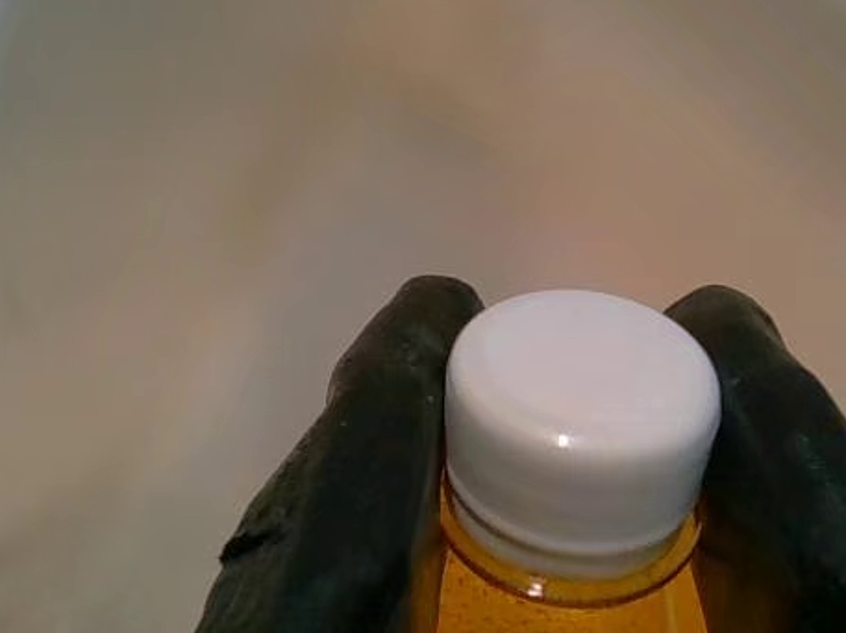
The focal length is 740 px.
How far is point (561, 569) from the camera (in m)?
0.069
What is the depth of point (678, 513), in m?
0.070
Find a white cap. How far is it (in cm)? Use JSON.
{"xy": [584, 409], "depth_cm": 6.7}
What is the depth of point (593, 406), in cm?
6.8
